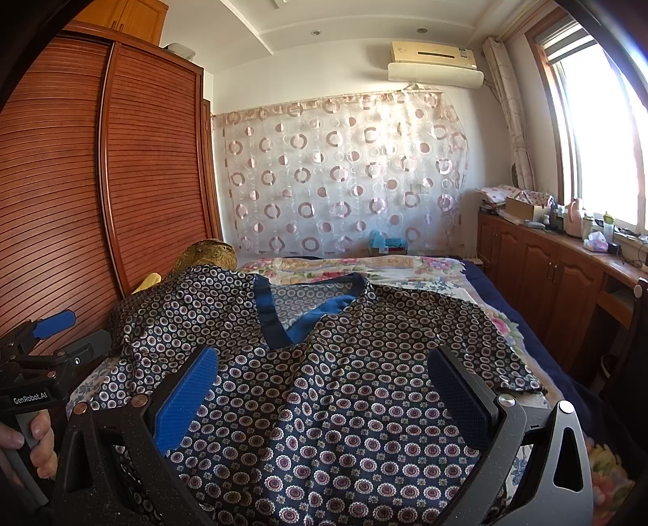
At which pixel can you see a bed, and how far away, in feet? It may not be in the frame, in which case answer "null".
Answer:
column 405, row 271, 4 ft
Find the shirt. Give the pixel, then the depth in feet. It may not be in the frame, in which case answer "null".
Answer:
column 332, row 389, 1 ft
